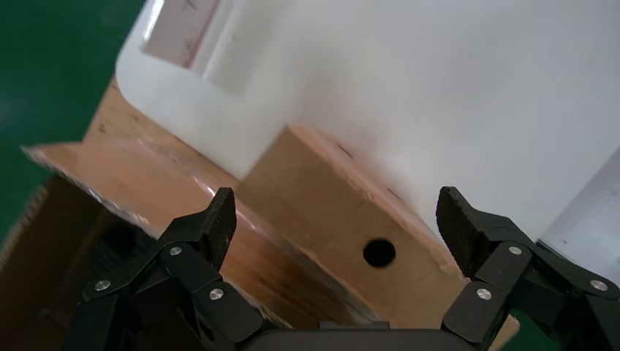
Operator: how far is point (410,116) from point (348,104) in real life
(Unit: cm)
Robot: 7.4 cm.
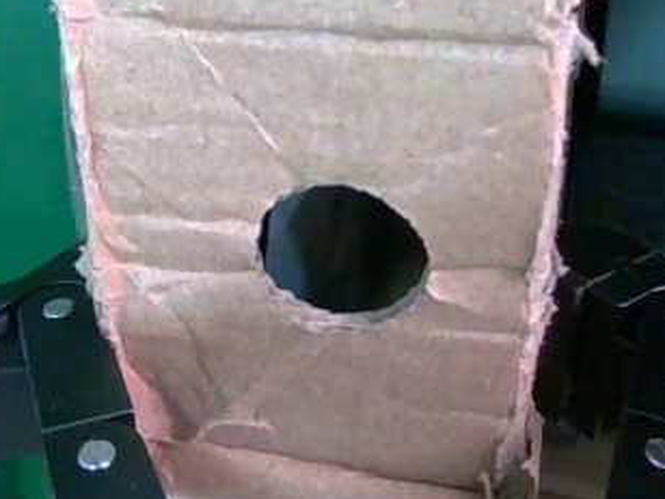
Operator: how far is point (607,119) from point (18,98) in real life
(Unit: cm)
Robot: 128.1 cm.
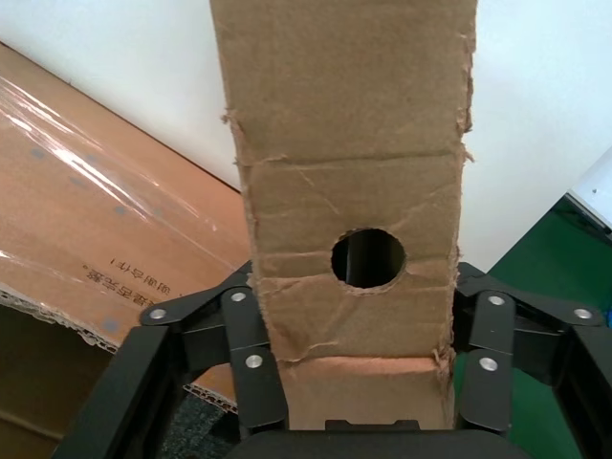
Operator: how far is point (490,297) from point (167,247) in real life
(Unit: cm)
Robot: 16.5 cm.
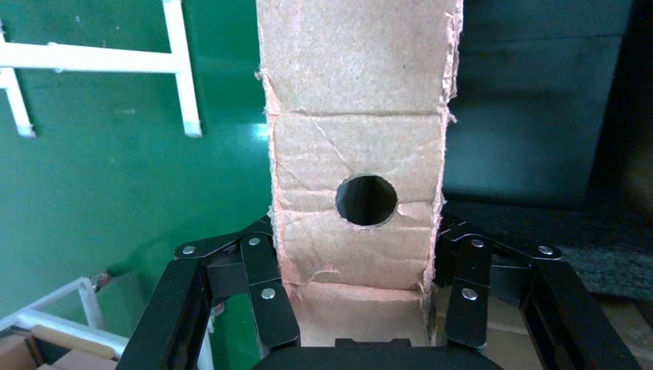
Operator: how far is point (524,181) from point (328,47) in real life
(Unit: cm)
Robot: 38.4 cm.
